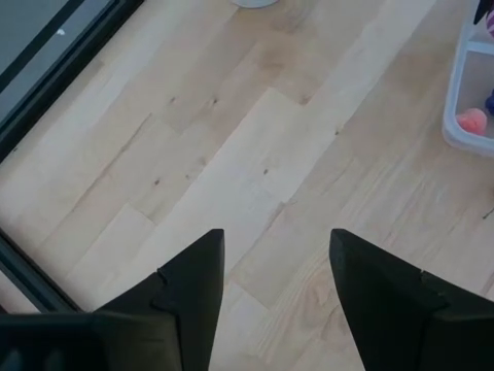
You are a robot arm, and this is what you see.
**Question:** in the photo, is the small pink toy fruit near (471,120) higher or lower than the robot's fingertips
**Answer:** higher

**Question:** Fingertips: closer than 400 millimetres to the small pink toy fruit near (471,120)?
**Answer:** yes

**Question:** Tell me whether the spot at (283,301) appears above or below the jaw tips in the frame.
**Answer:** below

